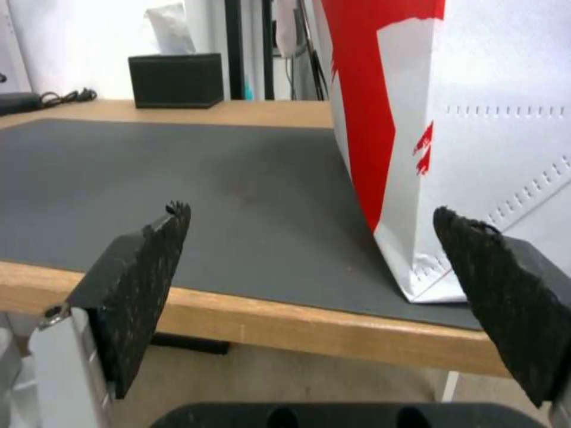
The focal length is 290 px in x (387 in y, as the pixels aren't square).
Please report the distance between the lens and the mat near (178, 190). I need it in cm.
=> Somewhere near 35.4cm.
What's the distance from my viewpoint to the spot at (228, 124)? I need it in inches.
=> About 23.3in.
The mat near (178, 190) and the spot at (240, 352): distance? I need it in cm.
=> Looks like 89.0cm.
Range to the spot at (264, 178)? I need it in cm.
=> 37.9cm, roughly.
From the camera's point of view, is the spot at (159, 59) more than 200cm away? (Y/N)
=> N
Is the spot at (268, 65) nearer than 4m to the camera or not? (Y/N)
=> Y
